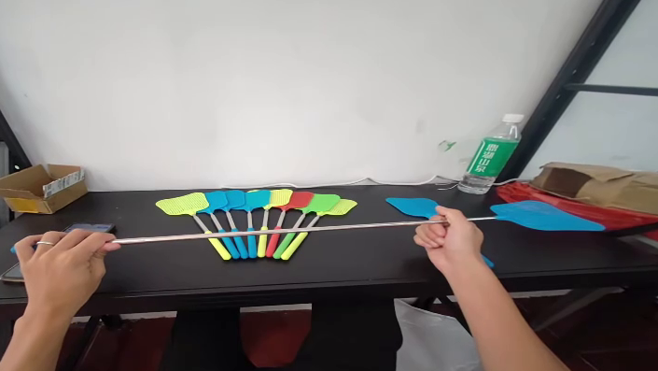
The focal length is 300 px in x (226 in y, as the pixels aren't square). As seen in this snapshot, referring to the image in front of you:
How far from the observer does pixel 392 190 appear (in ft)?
2.585

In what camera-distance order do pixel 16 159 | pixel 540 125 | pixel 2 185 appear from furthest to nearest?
pixel 540 125
pixel 16 159
pixel 2 185

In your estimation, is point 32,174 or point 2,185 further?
point 32,174

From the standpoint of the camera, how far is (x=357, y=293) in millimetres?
474

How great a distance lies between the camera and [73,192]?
557 mm

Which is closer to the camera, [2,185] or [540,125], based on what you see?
[2,185]

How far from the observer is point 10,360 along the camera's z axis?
203 millimetres

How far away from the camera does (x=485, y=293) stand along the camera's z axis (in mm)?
382

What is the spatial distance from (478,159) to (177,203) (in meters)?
0.676

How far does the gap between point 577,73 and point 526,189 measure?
0.995ft

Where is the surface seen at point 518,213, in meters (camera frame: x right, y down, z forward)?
(0.263, 0.059, 0.493)

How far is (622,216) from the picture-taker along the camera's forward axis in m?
0.646

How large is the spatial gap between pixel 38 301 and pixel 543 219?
64.8 cm

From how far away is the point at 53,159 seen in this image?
1.826 feet

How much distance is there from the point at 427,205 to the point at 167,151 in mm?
584

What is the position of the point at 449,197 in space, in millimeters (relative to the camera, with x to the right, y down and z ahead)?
(275, 44, 789)

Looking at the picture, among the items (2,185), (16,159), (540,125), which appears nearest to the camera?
(2,185)

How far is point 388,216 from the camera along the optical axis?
613 millimetres

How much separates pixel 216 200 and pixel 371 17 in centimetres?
54.5

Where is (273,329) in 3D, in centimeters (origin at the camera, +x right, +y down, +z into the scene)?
(-17.7, 62.0, 88.5)

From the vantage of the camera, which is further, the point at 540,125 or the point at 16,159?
the point at 540,125

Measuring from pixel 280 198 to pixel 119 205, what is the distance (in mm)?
349

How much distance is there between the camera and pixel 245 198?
24.77 inches
